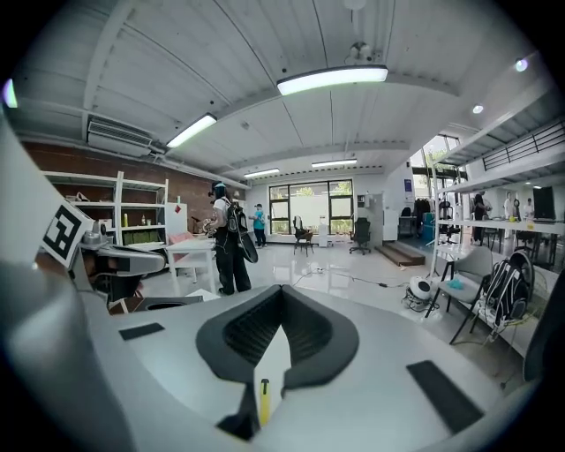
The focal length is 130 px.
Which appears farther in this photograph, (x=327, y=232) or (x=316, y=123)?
(x=327, y=232)

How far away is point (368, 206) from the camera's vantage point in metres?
4.047

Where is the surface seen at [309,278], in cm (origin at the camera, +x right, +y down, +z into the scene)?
(48.5, 102.9, 234.3)

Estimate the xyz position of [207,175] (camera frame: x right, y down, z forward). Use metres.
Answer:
(-2.409, -1.513, 3.761)

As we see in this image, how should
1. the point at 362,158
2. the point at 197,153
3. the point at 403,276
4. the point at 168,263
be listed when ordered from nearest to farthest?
the point at 403,276
the point at 168,263
the point at 197,153
the point at 362,158

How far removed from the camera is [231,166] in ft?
12.782

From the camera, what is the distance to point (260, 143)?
9.548 ft

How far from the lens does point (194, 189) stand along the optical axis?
3.613 m

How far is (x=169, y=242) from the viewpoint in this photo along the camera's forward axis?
2336mm

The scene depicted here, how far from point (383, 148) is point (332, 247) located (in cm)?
339.1

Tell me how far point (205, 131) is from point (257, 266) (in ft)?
10.458

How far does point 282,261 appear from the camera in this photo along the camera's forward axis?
3370 mm

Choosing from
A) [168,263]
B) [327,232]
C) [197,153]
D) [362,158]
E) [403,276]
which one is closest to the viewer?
[403,276]

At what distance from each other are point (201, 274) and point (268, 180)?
4121 millimetres

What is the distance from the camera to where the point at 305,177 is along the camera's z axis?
15.866 feet

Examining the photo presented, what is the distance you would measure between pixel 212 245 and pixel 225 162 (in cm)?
322.7

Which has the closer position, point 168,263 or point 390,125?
point 390,125

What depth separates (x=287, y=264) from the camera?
10.387 ft

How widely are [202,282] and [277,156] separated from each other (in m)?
3.456

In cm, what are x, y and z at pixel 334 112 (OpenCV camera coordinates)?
(88.4, -192.2, 184.7)

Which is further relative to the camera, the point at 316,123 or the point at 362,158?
the point at 362,158

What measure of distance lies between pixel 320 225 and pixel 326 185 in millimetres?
1475

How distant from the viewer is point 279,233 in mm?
5328
